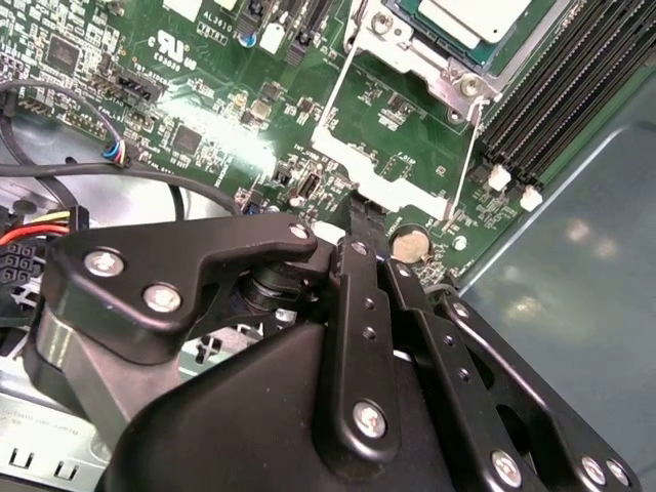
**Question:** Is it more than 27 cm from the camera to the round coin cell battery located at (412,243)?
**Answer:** No.

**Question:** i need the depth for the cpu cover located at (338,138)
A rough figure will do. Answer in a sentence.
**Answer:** The z-distance from the camera to the cpu cover located at (338,138) is 19 cm.

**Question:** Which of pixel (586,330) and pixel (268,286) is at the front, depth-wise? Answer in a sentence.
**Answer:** Of pixel (586,330) and pixel (268,286), the one in front from the camera's view is pixel (268,286).

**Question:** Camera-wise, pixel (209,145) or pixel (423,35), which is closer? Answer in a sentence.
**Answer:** Between pixel (209,145) and pixel (423,35), the one closer to the camera is pixel (423,35).

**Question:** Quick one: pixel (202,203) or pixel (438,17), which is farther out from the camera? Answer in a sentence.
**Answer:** As for pixel (438,17) and pixel (202,203), the farther away is pixel (202,203).

